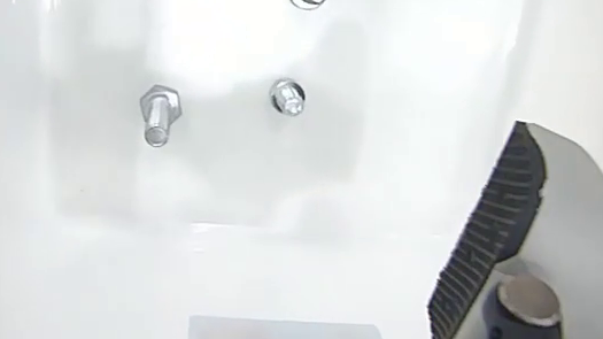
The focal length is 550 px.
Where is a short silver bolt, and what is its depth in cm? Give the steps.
Pixel: (159, 102)
Opposite edges: (158, 85), (165, 144)
Span in pixels = √((165 - 158)² + (144 - 85)²) = 59 px
Physical span ≈ 2.2 cm
Distance = focal length × physical span / span in pixels = 550 × 2.2 / 59 = 20.5 cm
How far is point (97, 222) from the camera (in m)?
0.221
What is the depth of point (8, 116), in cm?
20.4
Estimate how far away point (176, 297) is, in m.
0.235
